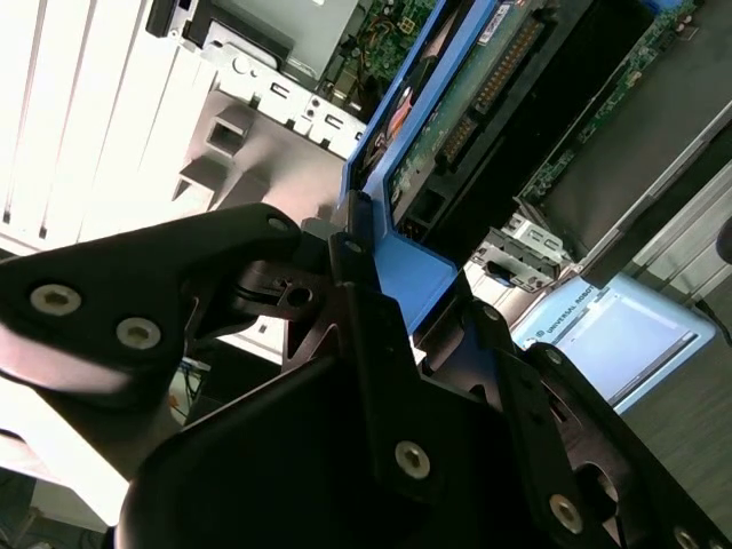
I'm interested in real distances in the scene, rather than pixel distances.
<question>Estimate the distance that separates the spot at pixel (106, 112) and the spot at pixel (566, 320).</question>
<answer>about 54.7 cm</answer>
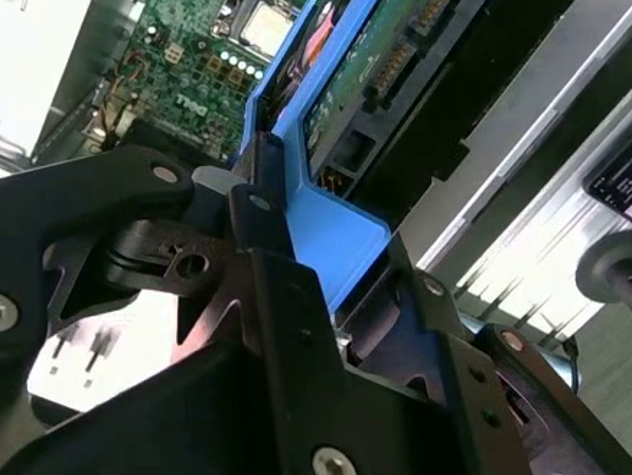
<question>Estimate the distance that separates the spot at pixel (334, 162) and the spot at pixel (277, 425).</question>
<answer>about 8.0 cm</answer>
